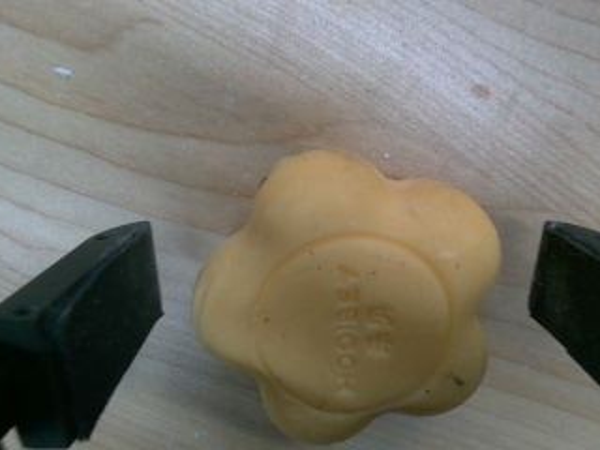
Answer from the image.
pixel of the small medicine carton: small medicine carton not found
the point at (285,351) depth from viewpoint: 3.1 inches
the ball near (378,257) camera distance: not in view
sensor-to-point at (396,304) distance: 3.0 inches
